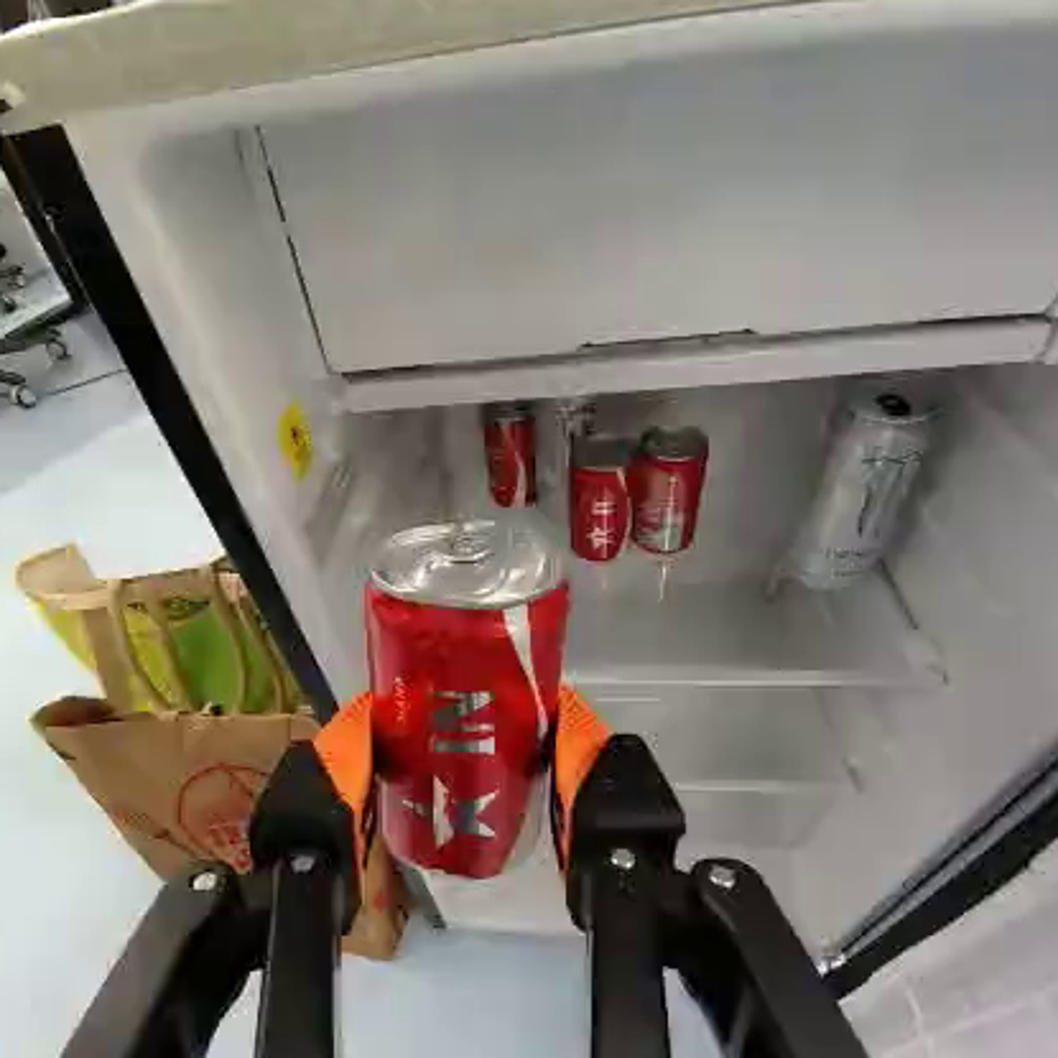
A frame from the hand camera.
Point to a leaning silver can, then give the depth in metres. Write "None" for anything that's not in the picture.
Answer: (865, 488), 0.434 m
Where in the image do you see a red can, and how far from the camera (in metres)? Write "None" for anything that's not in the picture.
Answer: (600, 511), 0.517 m
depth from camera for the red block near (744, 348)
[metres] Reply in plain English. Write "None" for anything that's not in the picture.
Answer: None
